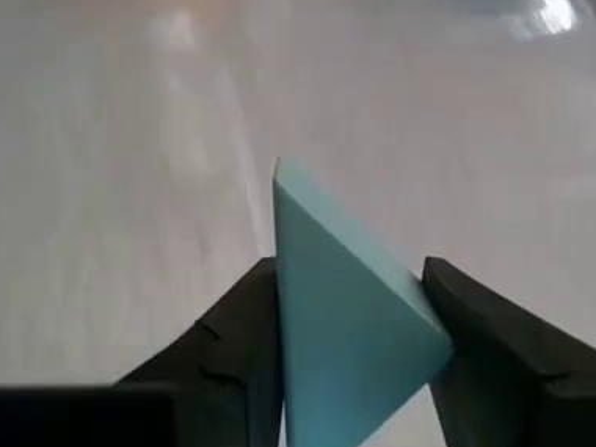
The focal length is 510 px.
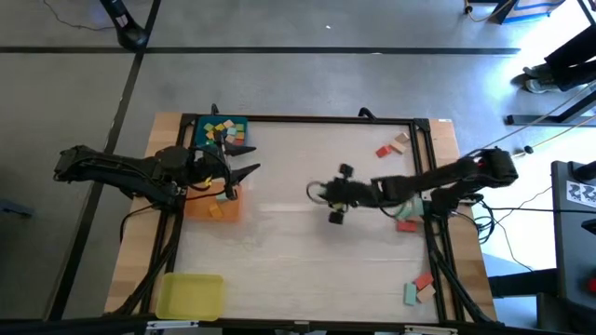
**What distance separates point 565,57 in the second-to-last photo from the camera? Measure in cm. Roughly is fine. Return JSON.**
{"result_cm": 35}

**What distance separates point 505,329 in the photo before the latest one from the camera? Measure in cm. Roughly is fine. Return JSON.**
{"result_cm": 7}

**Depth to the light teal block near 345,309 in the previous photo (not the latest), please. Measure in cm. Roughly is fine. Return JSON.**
{"result_cm": 8}

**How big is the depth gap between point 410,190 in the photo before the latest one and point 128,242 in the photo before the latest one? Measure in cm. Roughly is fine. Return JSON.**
{"result_cm": 5}

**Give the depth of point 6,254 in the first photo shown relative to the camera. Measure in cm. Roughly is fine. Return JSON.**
{"result_cm": 20}

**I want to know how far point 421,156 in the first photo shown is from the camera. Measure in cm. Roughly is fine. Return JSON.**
{"result_cm": 28}

